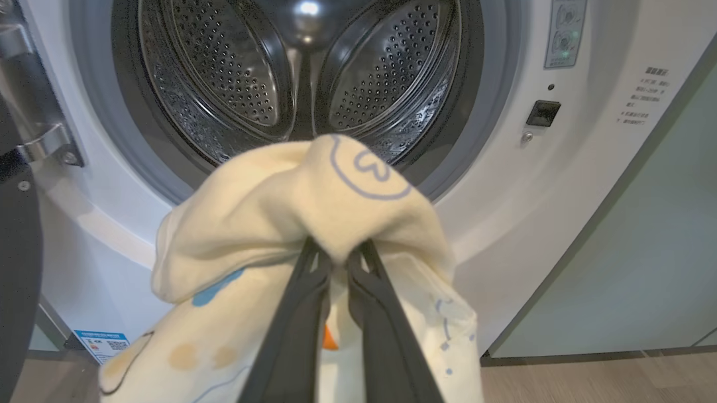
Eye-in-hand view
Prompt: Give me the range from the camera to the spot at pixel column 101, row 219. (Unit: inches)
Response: 12.0

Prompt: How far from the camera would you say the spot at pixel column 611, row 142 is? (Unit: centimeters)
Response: 27.8

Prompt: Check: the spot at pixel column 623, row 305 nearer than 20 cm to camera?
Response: No.

